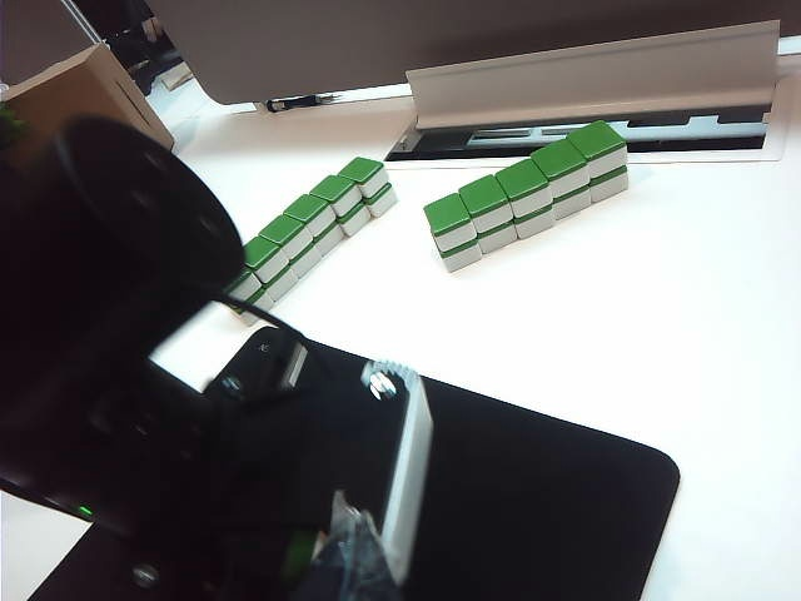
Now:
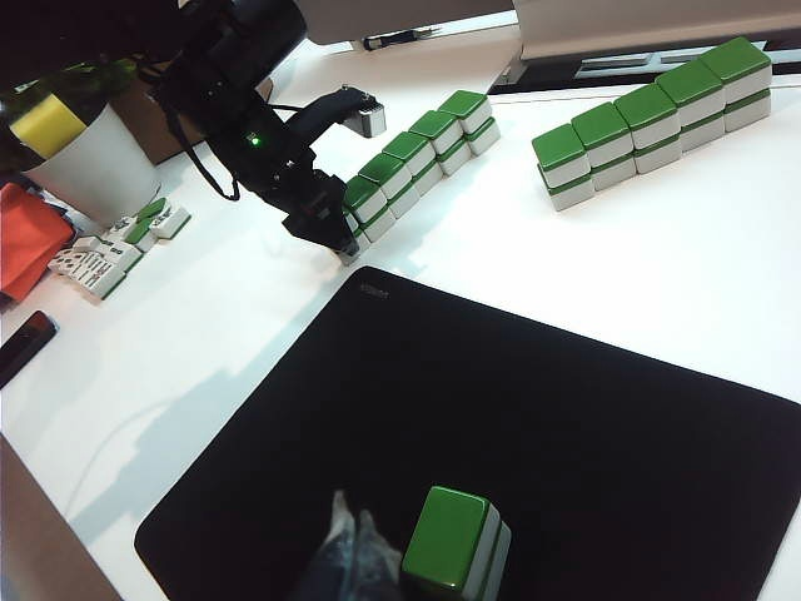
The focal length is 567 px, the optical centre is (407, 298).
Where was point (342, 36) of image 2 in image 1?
[245, 98]
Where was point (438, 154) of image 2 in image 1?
[338, 216]
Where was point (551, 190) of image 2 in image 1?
[442, 254]
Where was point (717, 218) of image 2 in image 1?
[586, 280]
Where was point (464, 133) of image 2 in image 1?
[363, 197]
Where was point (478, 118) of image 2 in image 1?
[376, 183]
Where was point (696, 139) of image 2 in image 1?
[566, 209]
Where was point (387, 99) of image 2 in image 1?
[289, 160]
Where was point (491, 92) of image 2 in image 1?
[388, 158]
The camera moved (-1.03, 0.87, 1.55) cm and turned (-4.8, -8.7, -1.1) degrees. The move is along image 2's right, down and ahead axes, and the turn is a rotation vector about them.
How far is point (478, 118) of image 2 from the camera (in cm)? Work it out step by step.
In image 1: (376, 183)
Lens distortion: small
Without the rotation = (376, 183) rotated by (4.8, 8.7, 1.1) degrees = (465, 132)
Disparity in y = 132 - 118 = 14 px
Pixels from centre = 132 - 298 = -166 px
Depth = (focal length × move down - pixels from centre × move ahead) / disparity = (567 × 0.87 - (-166) × 1.55) / 14 = (493.29 - (-257.3)) / 14 = 750.59 / 14 = 53.6 cm
